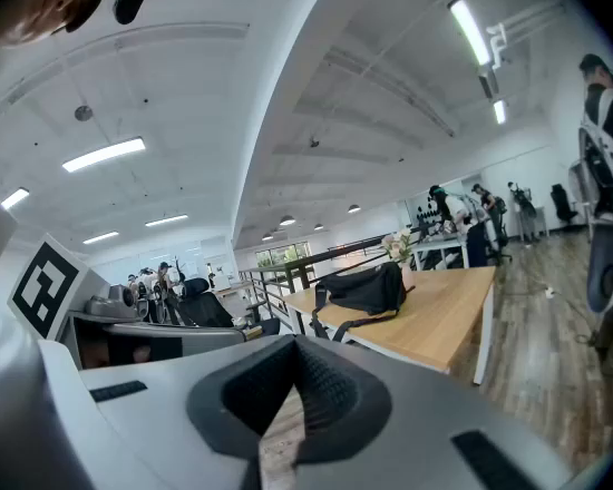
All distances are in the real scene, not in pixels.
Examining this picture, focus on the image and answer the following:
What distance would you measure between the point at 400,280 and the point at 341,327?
0.960 ft

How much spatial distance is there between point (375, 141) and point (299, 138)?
7.259 feet

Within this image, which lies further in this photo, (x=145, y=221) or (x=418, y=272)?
(x=145, y=221)

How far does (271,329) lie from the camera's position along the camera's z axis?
136.0 centimetres

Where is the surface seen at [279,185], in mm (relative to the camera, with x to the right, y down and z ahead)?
(-852, -1912, 5189)

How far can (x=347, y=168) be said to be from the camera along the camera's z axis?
5394 mm

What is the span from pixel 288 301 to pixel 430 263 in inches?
126.78

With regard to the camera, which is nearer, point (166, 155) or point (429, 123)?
point (166, 155)

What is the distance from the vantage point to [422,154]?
16.077ft

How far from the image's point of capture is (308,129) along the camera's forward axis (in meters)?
3.291

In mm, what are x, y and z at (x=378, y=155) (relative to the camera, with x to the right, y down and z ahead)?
(2340, -2901, 4954)

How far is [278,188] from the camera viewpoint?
537.5 centimetres

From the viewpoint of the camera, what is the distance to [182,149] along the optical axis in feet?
8.540

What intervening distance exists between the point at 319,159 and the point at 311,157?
0.938 ft

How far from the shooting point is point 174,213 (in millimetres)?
4474

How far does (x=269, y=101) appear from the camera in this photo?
96.8 cm

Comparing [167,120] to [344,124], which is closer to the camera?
[167,120]
